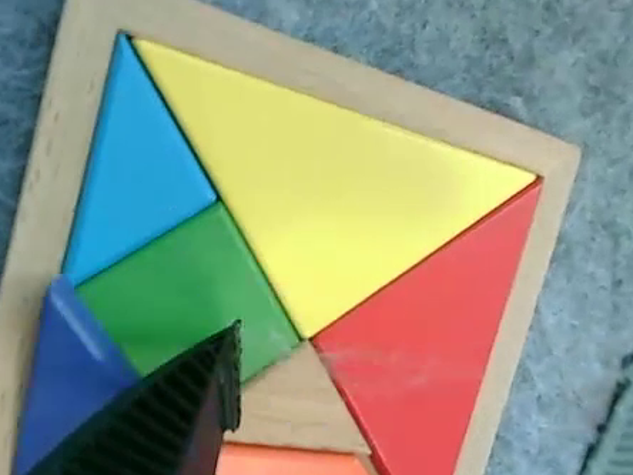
Prompt: The red triangle located at (439, 395) is how far from the camera?
A. 526 millimetres B. 233 millimetres C. 155 millimetres D. 350 millimetres
Response: C

Prompt: the spot at pixel (126, 284) further from lens than the spot at pixel (572, 89)
A. No B. Yes
Response: A

Prompt: How far back from the lens is the light blue triangle located at (141, 166)?
A. 235 millimetres B. 116 millimetres
Response: B

Prompt: From the camera, how far is the spot at pixel (268, 305)?
A. 64 millimetres B. 32 millimetres C. 15 millimetres D. 131 millimetres
Response: D

Prompt: camera to the green square located at (190, 295) distance pls
A. 62 millimetres B. 124 millimetres C. 31 millimetres D. 15 millimetres
Response: B

Prompt: Which one is farther, camera-wise: the square wooden tray located at (532, 280) or the large yellow triangle located at (325, 194)?
A. the large yellow triangle B. the square wooden tray
Response: B

